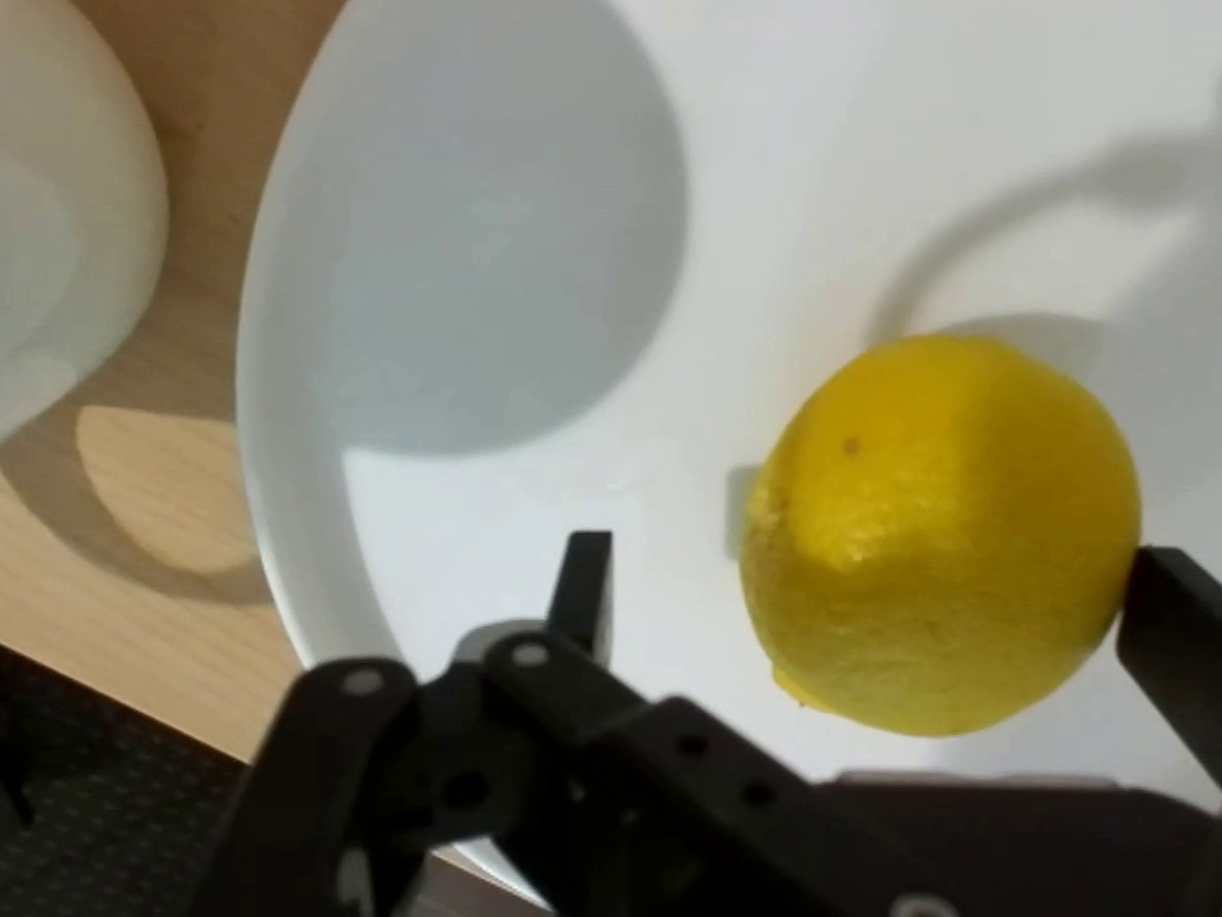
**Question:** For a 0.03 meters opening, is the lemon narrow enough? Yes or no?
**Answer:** No.

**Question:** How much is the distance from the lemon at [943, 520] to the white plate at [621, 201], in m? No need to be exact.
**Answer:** 0.08

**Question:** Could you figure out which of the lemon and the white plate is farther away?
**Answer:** white plate

